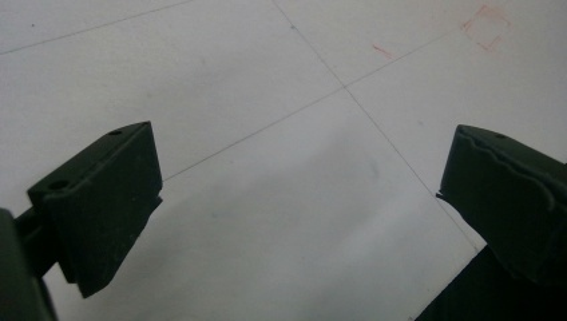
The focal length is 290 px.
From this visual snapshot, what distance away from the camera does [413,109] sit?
6.65 inches

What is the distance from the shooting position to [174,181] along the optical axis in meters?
0.13

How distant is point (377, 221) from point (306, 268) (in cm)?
4.1

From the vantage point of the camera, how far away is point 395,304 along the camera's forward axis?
123 mm

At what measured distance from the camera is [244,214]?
127mm

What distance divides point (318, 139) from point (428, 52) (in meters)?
0.11

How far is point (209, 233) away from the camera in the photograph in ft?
0.40

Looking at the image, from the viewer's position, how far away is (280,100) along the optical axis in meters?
0.15

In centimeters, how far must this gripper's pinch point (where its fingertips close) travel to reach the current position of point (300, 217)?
3.8

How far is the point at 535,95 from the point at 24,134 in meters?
0.29

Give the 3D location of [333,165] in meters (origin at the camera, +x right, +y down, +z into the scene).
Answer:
(0.025, 0.002, 0.144)

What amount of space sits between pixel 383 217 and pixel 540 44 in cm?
19.9

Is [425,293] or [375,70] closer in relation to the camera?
[425,293]

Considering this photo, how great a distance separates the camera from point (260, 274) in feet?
0.39

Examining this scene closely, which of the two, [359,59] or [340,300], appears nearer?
[340,300]

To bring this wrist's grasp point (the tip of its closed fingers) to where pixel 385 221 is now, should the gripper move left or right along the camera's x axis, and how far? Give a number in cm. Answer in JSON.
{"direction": "right", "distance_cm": 4.4}

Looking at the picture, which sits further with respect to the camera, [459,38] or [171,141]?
[459,38]

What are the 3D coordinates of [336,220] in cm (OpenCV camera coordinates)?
(2.4, 2.7, 13.3)

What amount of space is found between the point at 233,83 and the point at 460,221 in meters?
0.14

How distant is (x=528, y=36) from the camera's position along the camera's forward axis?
0.22 m

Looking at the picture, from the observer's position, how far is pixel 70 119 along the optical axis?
0.13m

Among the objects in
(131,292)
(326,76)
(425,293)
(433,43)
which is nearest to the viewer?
(131,292)

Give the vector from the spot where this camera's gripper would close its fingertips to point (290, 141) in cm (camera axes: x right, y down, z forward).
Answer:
(-0.1, -0.5, 3.8)

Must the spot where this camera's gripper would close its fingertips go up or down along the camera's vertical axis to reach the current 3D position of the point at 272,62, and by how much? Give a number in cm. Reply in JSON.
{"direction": "up", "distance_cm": 5.1}

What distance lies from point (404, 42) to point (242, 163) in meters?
0.14

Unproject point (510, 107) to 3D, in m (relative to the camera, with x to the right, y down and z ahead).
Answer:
(0.145, -0.034, 0.184)

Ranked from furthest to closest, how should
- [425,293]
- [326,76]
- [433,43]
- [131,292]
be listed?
[433,43] > [326,76] > [425,293] > [131,292]
